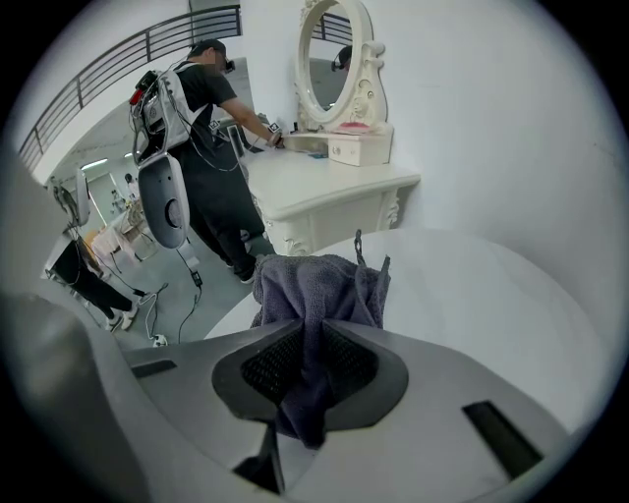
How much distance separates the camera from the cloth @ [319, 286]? About 0.112 m.
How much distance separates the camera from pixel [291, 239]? About 0.311 m.
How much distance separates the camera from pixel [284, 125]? About 1.006 m.
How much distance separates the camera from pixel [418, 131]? About 0.304 m.
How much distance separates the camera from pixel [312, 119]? About 0.631 m.
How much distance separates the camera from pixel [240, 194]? About 1.010 m.
